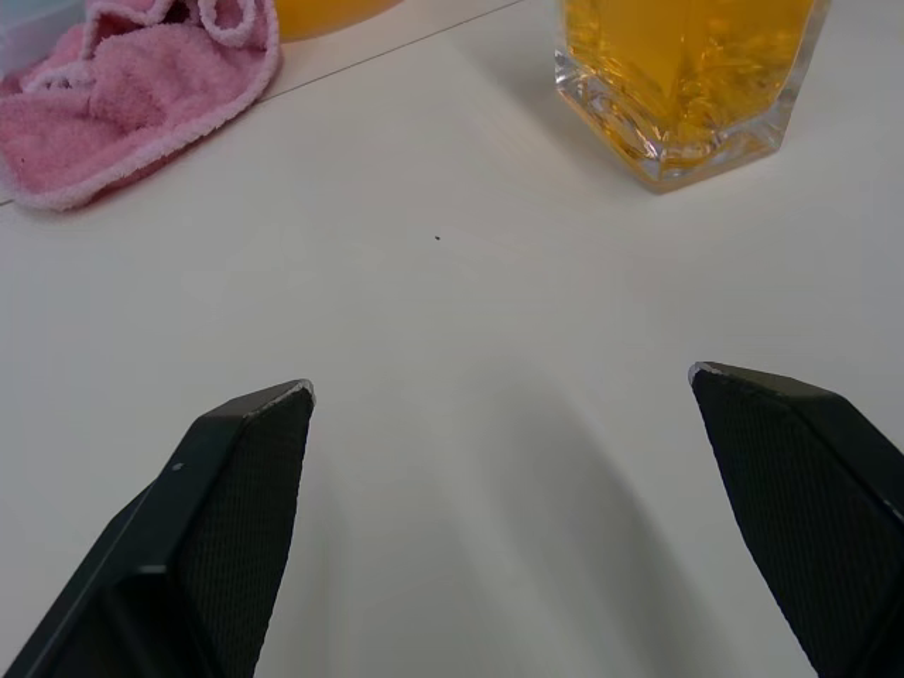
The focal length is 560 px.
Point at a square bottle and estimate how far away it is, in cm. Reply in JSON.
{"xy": [684, 78], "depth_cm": 17.4}
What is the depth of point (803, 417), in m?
0.071
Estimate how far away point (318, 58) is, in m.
0.317
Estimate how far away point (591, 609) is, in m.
0.121
